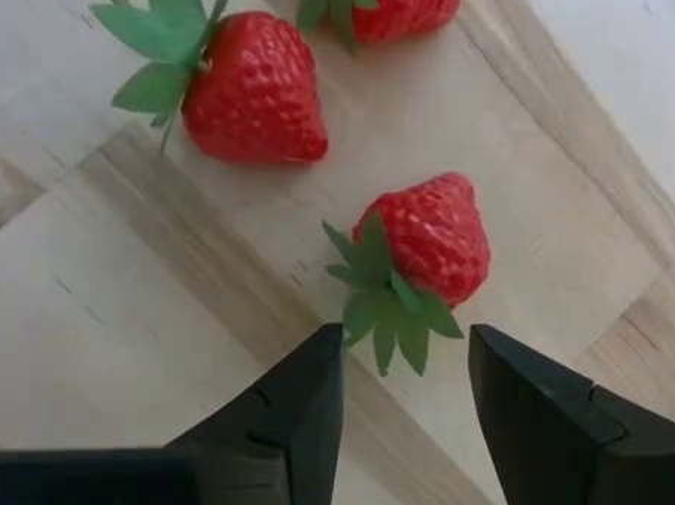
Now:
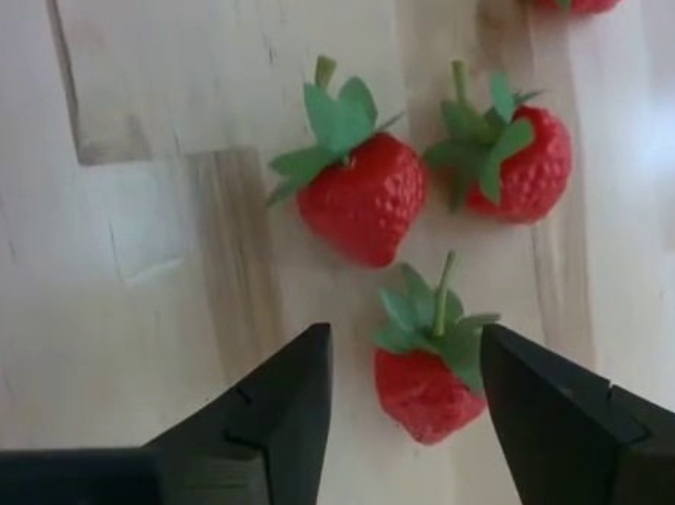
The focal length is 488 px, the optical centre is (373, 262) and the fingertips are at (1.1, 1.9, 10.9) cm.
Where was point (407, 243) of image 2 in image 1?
[333, 114]
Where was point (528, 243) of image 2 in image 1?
[462, 39]
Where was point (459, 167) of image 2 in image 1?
[331, 3]
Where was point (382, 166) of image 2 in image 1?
[233, 44]
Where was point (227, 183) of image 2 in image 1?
[131, 170]
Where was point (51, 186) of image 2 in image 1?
out of view
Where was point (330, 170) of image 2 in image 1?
[194, 85]
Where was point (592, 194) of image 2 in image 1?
out of view
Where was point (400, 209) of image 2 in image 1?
[277, 74]
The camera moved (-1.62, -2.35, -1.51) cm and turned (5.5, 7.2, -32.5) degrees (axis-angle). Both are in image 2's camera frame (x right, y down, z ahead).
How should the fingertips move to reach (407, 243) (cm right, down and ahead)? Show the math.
Same point in image 1: (333, 114)
Lens distortion: small
With the camera's turn undone = (333, 114) rotated by (-5.5, -7.2, 32.5) degrees = (348, 146)
Parallax in y = 146 − 243 = -97 px
Pixels from centre = 146 − 262 = -116 px
Depth = (focal length × move down − pixels from centre × move ahead) / parallax = (488 × (-2.35) − (-116) × (-1.51)) / (-97) = (-1146.8 − 175.16) / (-97) = -1321.96 / (-97) = 13.6 cm
Right of the camera = (x − centre x) × depth / focal length = (407 − 373) × 13.6 / 488 = 0.9 cm
Down from the camera = (y − centre y) × depth / focal length = (243 − 262) × 13.6 / 488 = -0.5 cm
Offset = (right, down, depth) − fingertips = (0.9, -0.5, 13.6) − (1.1, 1.9, 10.9) = (-0.2, -2.4, 2.7) cm
If I closed now, would that point be between the fingertips? no
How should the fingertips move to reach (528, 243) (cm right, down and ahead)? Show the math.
Same point in image 1: (462, 39)
Lens distortion: small
With the camera's turn undone = (462, 39) rotated by (-5.5, -7.2, 32.5) degrees = (488, 157)
Parallax in y = 157 − 243 = -86 px
Pixels from centre = 157 − 262 = -105 px
Depth = (focal length × move down − pixels from centre × move ahead) / parallax = (488 × (-2.35) − (-105) × (-1.51)) / (-86) = (-1146.8 − 158.55) / (-86) = -1305.35 / (-86) = 15.2 cm
Right of the camera = (x − centre x) × depth / focal length = (528 − 373) × 15.2 / 488 = 4.8 cm
Down from the camera = (y − centre y) × depth / focal length = (243 − 262) × 15.2 / 488 = -0.6 cm
Offset = (right, down, depth) − fingertips = (4.8, -0.6, 15.2) − (1.1, 1.9, 10.9) = (3.7, -2.5, 4.3) cm
If I closed now, would that point be between the fingertips? no
